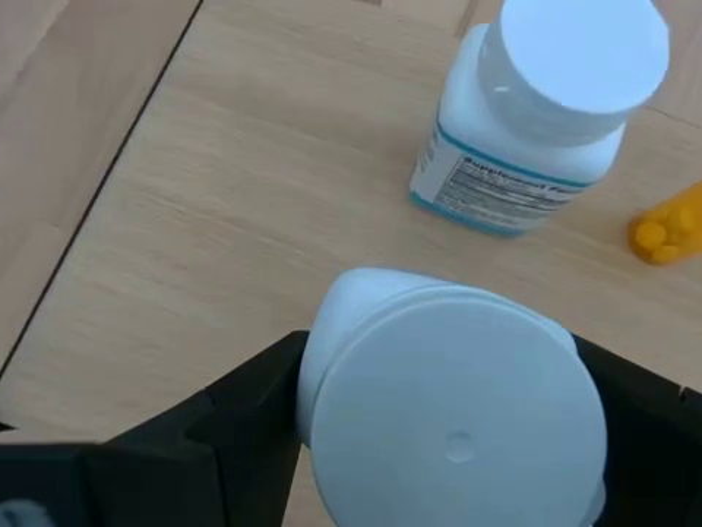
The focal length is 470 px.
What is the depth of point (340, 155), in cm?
18.0
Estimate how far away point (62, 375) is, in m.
0.155
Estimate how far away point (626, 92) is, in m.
0.101
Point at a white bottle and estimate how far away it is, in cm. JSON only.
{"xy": [557, 68], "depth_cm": 10.0}
